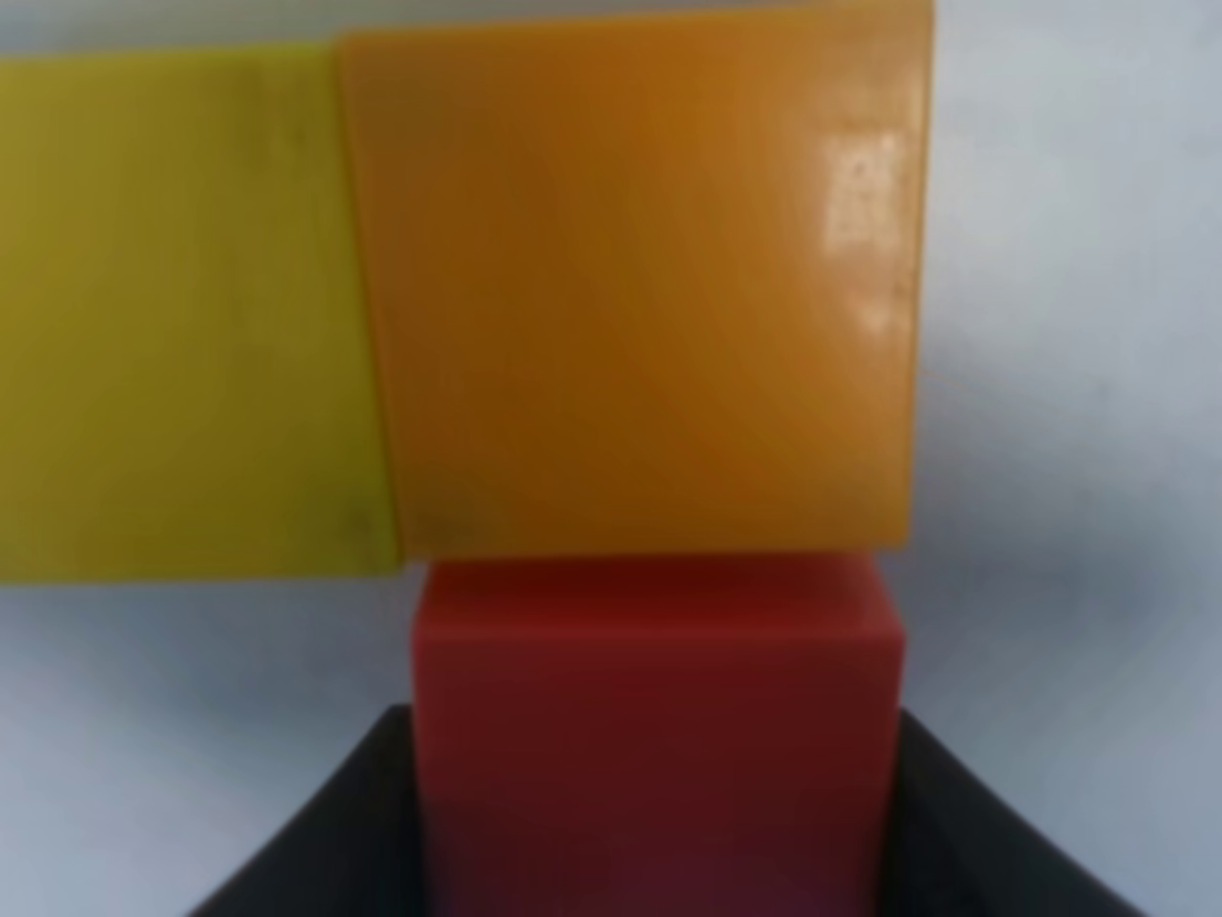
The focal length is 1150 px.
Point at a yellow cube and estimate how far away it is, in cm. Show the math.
Pixel: (182, 316)
Edges: (184, 51), (200, 578)
Size in pixels = √((200 - 184)² + (578 - 51)²) = 527 px
Actual size ≈ 4.1 cm
Depth = focal length × actual size / size in pixels = 1150 × 4.1 / 527 = 8.9 cm
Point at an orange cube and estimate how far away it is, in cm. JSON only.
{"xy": [631, 287], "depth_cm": 8.5}
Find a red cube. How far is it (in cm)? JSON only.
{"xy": [659, 726], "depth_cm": 9.9}
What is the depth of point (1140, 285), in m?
0.12
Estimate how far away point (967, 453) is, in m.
0.13
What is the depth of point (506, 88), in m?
0.08
